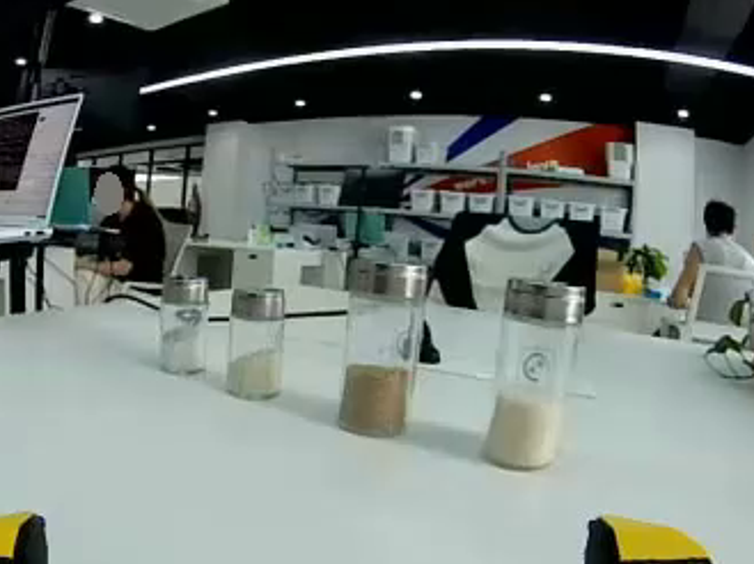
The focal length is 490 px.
Prompt: In this picture, how far from the camera is the seasoning bottle near (383, 317)? Roughly is fine.
Response: Roughly 322 millimeters from the viewpoint.

Prompt: To pick up the seasoning bottle near (383, 317), how wide is it across? Roughly is fine.
Response: Looks like 49 millimeters.

Prompt: Let me know the length of the seasoning bottle near (383, 317). Roughly is fine.
Response: Best guess, 119 millimeters.

